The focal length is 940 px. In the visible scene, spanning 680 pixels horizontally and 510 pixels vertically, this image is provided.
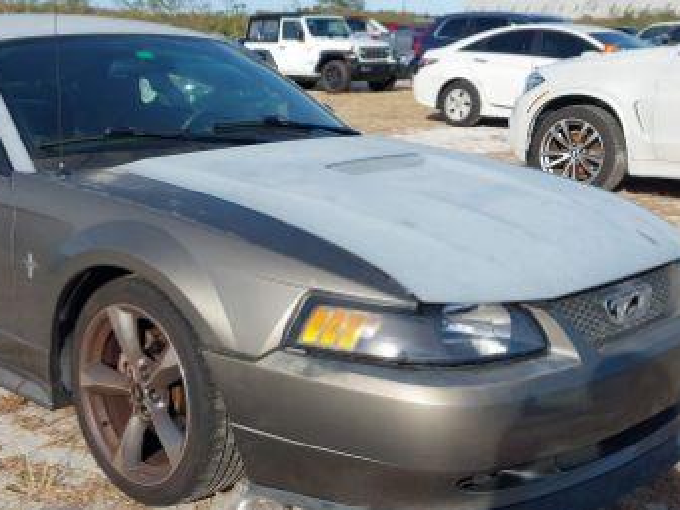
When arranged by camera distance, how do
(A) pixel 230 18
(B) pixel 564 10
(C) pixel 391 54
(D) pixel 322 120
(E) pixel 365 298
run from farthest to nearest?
(B) pixel 564 10 → (A) pixel 230 18 → (C) pixel 391 54 → (D) pixel 322 120 → (E) pixel 365 298

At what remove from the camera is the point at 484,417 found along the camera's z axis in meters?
2.23

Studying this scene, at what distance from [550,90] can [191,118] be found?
204 inches

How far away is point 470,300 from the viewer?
236 cm

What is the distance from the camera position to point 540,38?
13.2 m

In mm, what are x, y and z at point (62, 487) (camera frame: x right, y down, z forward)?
(-875, 734, 2886)

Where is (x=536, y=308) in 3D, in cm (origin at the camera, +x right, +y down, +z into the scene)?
(49, 14, 245)

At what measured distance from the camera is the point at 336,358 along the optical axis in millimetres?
2320

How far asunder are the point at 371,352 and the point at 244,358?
1.07ft

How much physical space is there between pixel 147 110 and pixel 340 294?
4.54 ft

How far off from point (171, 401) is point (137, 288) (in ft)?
1.17

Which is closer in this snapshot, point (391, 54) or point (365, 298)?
point (365, 298)

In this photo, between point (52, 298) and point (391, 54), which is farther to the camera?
point (391, 54)

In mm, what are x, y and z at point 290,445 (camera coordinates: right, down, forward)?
(-125, 477, 2355)

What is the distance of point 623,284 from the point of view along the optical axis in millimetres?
2695

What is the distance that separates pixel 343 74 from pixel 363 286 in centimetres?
1761

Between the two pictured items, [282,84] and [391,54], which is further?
[391,54]

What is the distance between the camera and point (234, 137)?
3424mm

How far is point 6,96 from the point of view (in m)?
3.18

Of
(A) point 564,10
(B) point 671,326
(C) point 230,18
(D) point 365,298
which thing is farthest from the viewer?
(A) point 564,10

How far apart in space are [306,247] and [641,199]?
6.14m

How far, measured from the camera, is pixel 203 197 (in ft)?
8.96

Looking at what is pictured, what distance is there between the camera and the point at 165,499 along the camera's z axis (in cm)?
268
